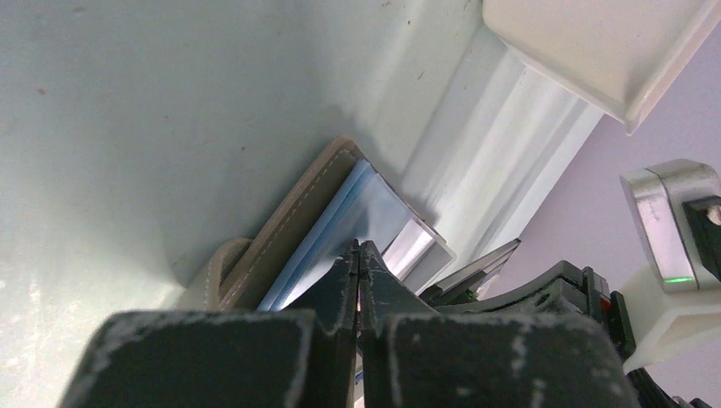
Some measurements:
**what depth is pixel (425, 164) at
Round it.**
0.18m

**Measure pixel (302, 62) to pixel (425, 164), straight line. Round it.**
0.10m

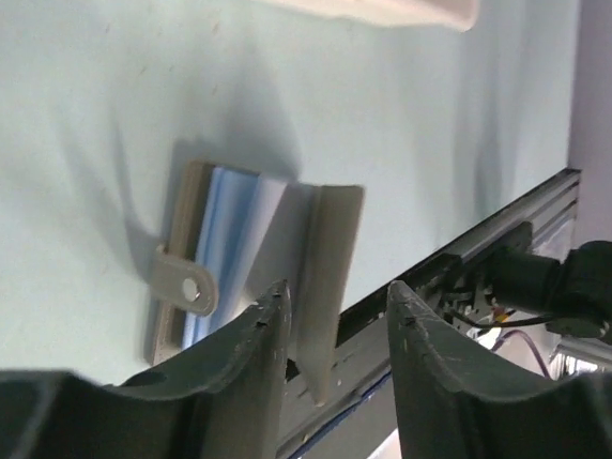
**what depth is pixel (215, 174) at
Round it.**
0.22m

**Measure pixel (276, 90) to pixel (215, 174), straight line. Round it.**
0.06m

